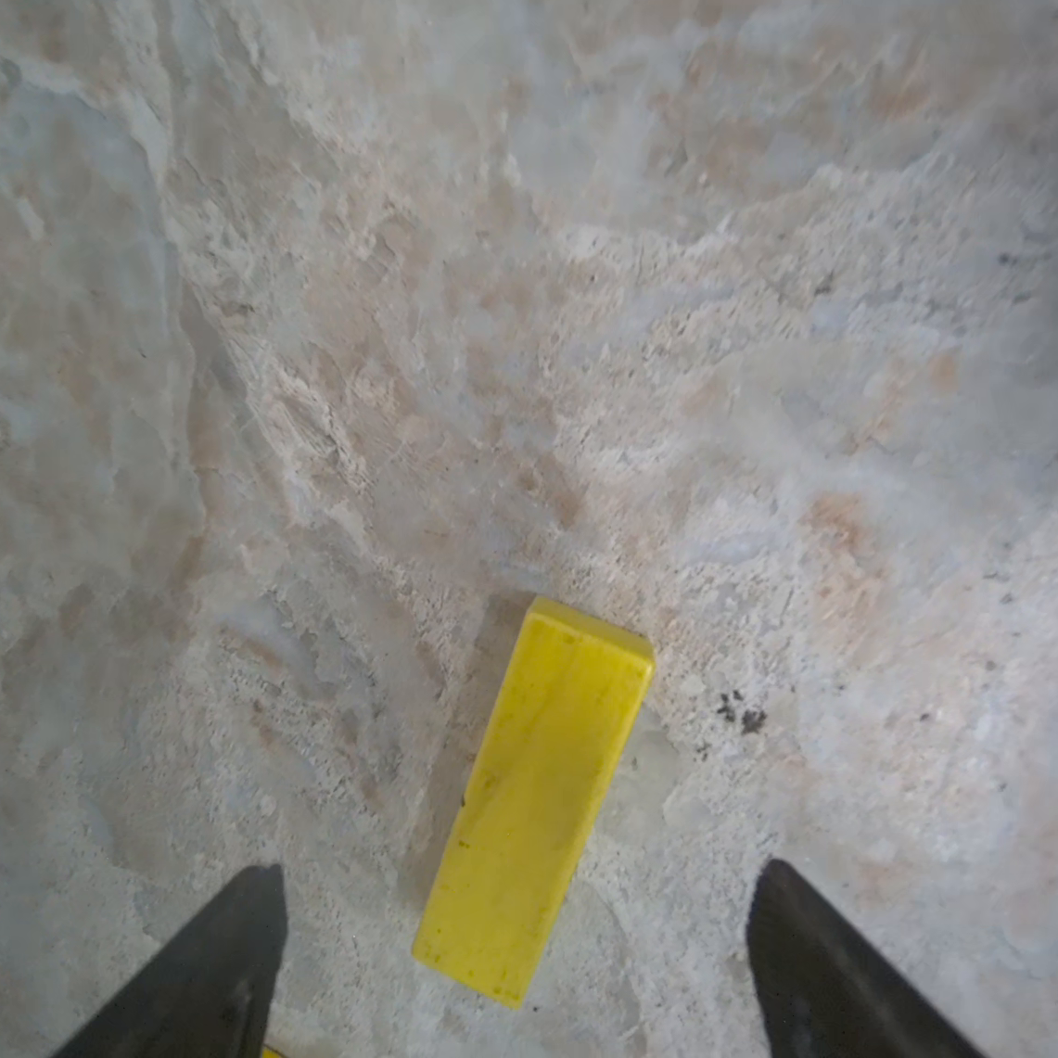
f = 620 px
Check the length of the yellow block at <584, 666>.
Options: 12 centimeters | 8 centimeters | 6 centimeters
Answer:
8 centimeters
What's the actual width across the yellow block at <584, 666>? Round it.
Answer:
3 centimeters
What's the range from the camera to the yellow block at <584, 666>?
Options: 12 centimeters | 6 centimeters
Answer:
12 centimeters
